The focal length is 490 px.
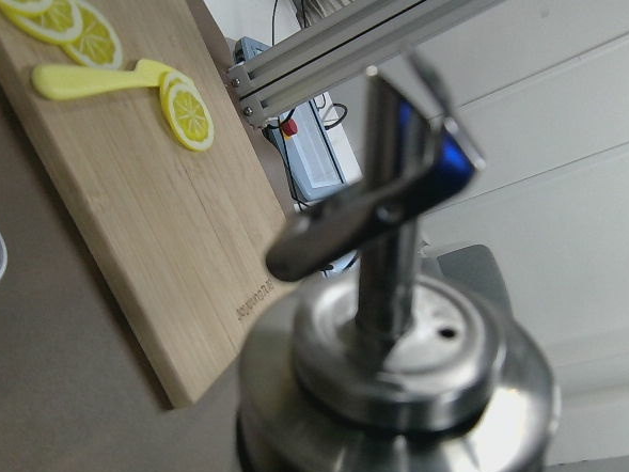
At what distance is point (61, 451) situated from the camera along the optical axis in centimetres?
25.1

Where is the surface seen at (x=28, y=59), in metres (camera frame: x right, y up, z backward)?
(-0.169, 0.104, -0.292)

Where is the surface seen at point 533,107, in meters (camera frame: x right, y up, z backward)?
(0.955, 0.562, -2.151)

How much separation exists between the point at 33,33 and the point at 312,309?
0.813 ft

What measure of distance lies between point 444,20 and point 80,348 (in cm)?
40.5

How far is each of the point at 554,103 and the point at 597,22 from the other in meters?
0.340

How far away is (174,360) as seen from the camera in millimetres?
317

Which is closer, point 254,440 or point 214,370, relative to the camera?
point 254,440

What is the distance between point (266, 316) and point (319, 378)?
0.054 meters

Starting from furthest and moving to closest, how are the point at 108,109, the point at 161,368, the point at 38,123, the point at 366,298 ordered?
the point at 108,109 → the point at 161,368 → the point at 38,123 → the point at 366,298

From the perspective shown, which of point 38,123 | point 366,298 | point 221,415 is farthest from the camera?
point 221,415

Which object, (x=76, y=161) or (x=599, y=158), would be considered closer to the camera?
(x=76, y=161)

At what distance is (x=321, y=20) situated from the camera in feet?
1.600

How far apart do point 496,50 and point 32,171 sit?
2.209 metres

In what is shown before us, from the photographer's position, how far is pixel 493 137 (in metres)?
2.233

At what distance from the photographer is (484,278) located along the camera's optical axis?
7.211 ft

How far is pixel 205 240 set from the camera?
386 mm

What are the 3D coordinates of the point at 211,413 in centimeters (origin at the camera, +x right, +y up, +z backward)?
(-7.4, -12.8, -35.4)

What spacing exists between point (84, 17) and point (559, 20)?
218.6 centimetres

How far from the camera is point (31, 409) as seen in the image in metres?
0.245

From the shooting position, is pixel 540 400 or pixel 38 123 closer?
pixel 540 400

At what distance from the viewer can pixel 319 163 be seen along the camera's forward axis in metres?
0.913

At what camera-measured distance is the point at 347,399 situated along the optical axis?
6.53 inches
